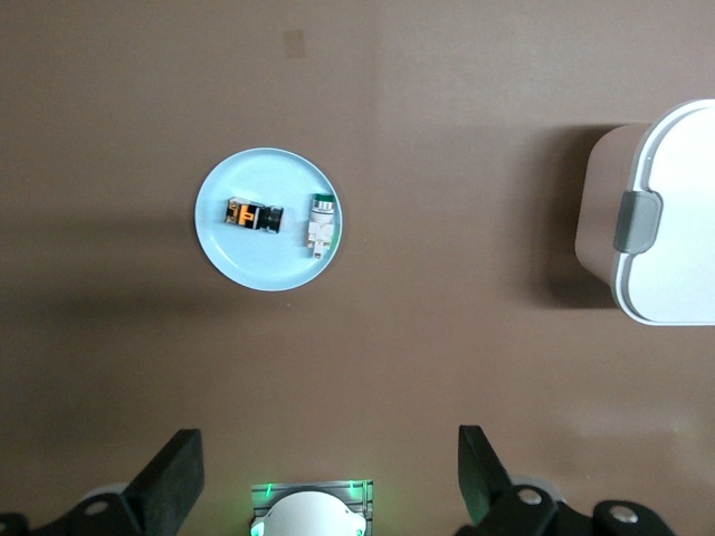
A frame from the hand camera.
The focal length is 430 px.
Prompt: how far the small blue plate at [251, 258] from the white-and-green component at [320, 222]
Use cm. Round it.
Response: 11 cm

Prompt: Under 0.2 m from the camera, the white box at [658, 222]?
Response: no

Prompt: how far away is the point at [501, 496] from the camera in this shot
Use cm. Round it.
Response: 11 cm

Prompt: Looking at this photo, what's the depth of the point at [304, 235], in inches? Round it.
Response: 23 in

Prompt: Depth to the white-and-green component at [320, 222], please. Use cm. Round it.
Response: 54 cm

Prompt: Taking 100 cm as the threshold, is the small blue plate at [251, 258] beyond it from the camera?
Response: no

